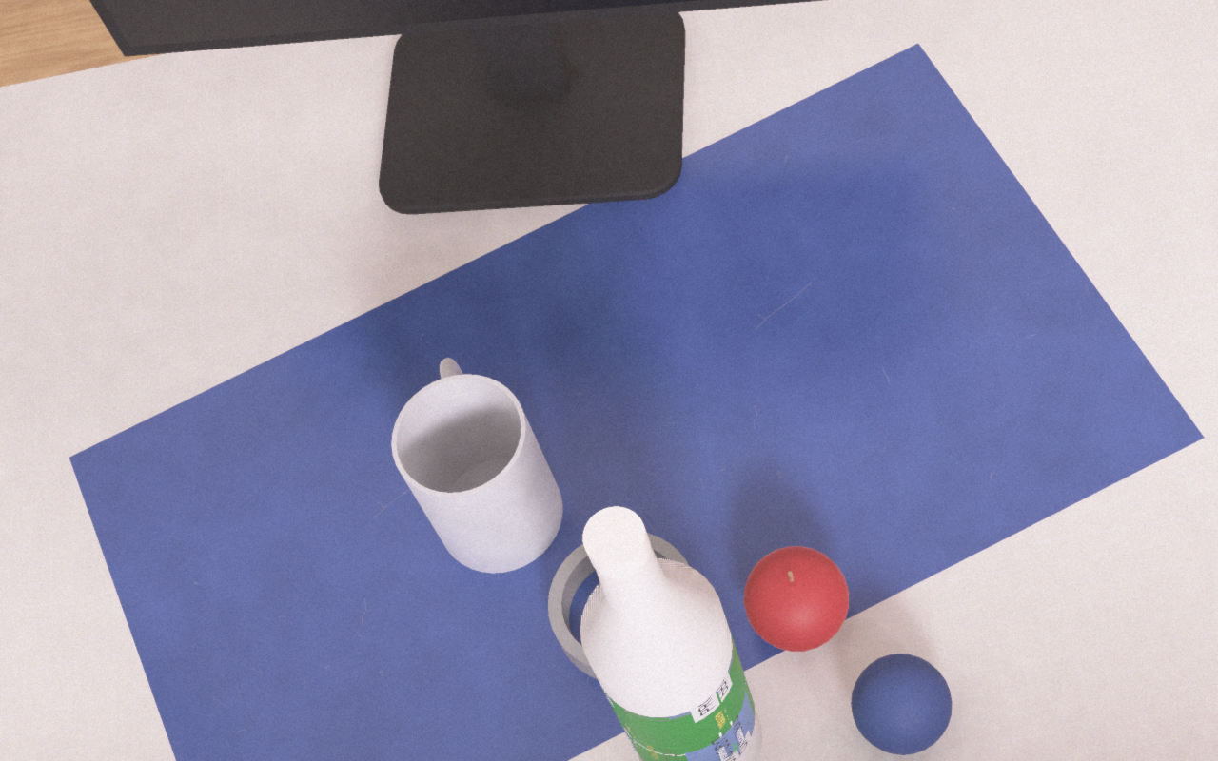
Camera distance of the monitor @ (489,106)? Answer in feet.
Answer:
4.7
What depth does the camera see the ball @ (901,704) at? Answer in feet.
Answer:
3.7
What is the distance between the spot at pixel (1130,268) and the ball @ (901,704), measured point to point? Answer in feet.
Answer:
1.2
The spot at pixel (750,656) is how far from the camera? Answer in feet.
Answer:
4.0
